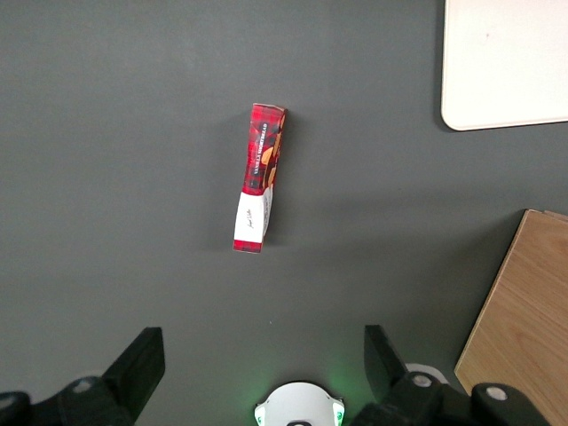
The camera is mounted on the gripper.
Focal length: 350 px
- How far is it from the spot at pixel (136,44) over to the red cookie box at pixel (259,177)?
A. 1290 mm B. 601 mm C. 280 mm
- C
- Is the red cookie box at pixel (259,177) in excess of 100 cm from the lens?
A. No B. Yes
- A
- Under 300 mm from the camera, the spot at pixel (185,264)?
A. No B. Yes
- A
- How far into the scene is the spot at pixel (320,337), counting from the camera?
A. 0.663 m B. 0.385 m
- A
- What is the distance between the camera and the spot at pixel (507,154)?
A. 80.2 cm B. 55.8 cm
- B
